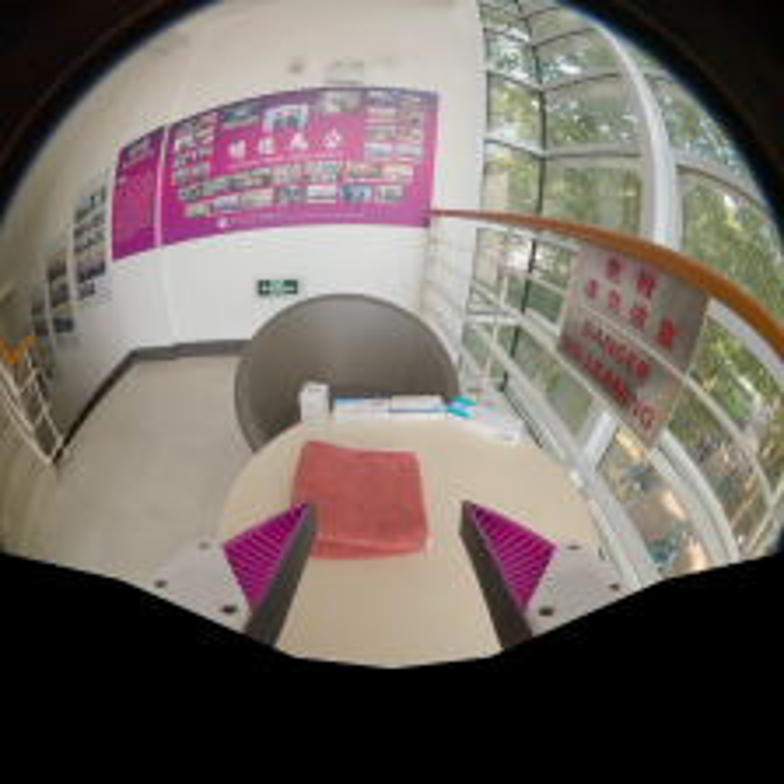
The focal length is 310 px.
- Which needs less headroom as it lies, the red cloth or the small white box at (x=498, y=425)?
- The small white box
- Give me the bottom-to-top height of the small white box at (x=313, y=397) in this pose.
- 3.0 inches
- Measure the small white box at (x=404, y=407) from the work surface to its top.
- 1.0 inches
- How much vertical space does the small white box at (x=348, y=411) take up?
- 1.0 inches
